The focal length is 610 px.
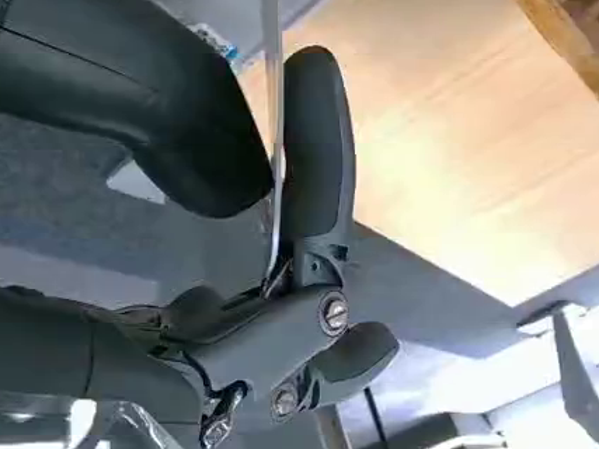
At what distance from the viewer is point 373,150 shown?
0.31 meters

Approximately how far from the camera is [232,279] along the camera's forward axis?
1.21 metres

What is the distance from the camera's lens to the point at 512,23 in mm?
261

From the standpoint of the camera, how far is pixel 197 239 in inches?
47.28
